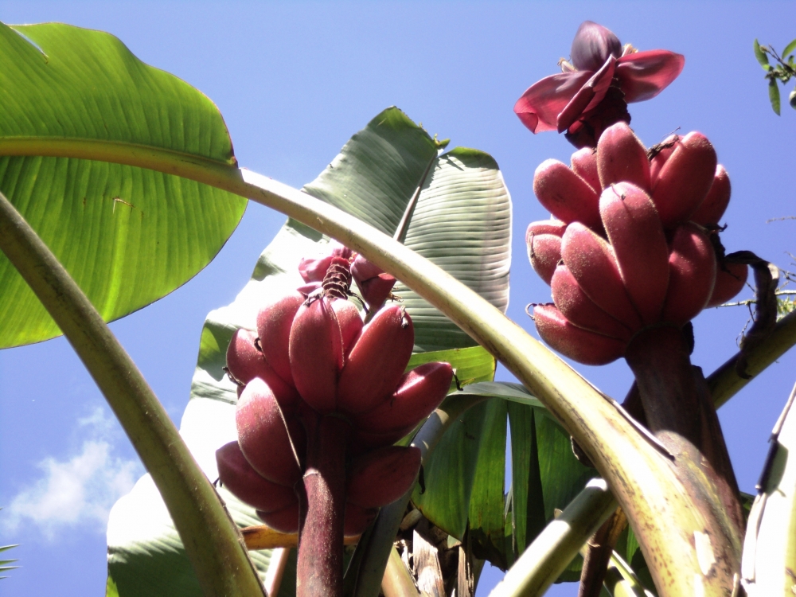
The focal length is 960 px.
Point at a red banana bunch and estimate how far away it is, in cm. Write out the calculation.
Pixel: (325, 384)
Edges: (294, 532), (359, 259)
Span in the image = √((359 - 294)² + (532 - 259)²) = 281 px
Actual span ≈ 15.3 cm
Depth = focal length · actual span / span in the image = 960 · 15.3 / 281 = 52.3 cm
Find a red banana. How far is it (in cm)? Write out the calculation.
Pixel: (637, 246)
Edges: (620, 182), (657, 321)
Span in the image = √((657 - 620)² + (321 - 182)²) = 144 px
Actual span ≈ 7.5 cm
Depth = focal length · actual span / span in the image = 960 · 7.5 / 144 = 50.0 cm
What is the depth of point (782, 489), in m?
0.426
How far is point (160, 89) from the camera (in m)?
0.738
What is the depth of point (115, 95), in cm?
73.2
